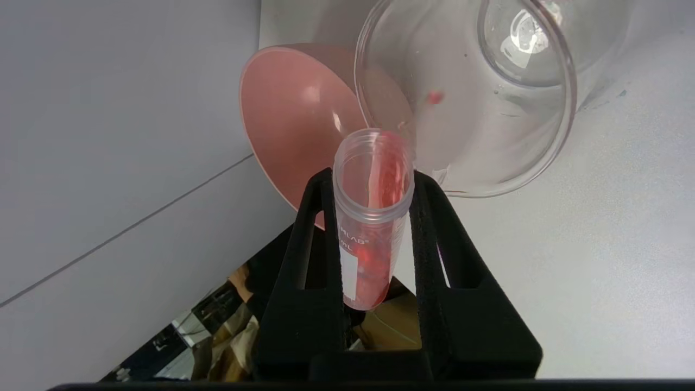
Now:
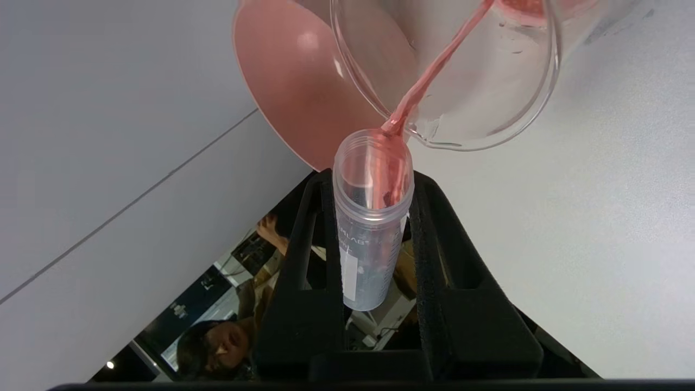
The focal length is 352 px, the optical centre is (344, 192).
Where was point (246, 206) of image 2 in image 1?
[220, 255]
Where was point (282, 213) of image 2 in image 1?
[253, 266]
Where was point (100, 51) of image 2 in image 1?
[106, 83]
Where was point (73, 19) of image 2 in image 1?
[88, 50]
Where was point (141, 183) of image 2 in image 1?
[119, 220]
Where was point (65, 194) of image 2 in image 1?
[34, 224]
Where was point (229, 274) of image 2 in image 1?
[186, 333]
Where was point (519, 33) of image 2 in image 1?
[512, 102]
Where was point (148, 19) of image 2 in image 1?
[159, 59]
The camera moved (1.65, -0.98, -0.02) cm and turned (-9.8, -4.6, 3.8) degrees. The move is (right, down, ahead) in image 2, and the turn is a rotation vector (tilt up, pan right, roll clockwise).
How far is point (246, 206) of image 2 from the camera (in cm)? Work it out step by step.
In image 1: (220, 255)
Lens distortion: small
Corrected for the turn = (220, 255) rotated by (9.8, 4.6, -3.8) degrees = (255, 200)
Shift in x = 255 - 246 = 9 px, too small to triangulate
Depth ~ 65.6 cm
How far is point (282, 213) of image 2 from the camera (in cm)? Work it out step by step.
In image 1: (253, 266)
Lens distortion: small
Corrected for the turn = (253, 266) rotated by (9.8, 4.6, -3.8) degrees = (287, 209)
Shift in x = 287 - 282 = 5 px, too small to triangulate
Depth ~ 103.7 cm
